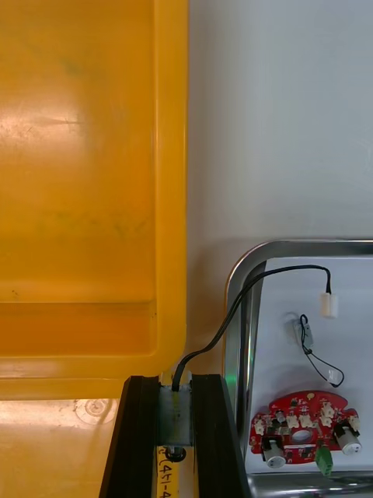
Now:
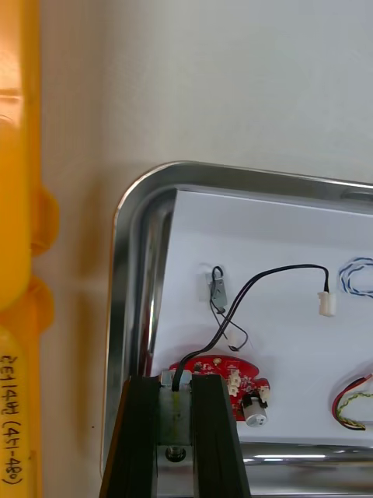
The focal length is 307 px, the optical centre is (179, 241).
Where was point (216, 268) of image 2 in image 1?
[302, 316]
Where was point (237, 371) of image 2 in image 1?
[329, 404]
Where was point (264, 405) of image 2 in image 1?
[356, 433]
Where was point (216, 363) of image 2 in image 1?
[310, 398]
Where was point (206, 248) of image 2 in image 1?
[292, 300]
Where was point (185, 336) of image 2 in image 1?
[278, 375]
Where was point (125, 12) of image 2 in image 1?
[219, 132]
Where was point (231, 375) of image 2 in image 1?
[324, 407]
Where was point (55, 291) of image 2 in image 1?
hidden
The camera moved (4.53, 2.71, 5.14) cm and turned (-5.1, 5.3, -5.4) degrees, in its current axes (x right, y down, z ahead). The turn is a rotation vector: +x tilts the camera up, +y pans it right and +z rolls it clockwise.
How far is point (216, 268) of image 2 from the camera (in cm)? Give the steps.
Same point in image 1: (302, 316)
Lens distortion: small
Without the rotation = (302, 316) rotated by (5.1, -5.3, 5.4) degrees = (262, 295)
Parallax in x = 262 - 216 = 46 px
Pixels from centre = 262 - 179 = 83 px
Depth = (focal length * move right - pixels from centre * move ahead) / parallax = (307 * 4.53 - 83 * 5.14) / 46 = (1390.71 - 426.62) / 46 = 964.09 / 46 = 21.0 cm
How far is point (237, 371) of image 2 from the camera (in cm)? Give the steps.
Same point in image 1: (329, 404)
Lens distortion: small
Without the rotation = (329, 404) rotated by (5.1, -5.3, 5.4) degrees = (277, 376)
Parallax in x = 277 - 237 = 40 px
Pixels from centre = 277 - 179 = 98 px
Depth = (focal length * move right - pixels from centre * move ahead) / parallax = (307 * 4.53 - 98 * 5.14) / 40 = (1390.71 - 503.72) / 40 = 886.99 / 40 = 22.2 cm
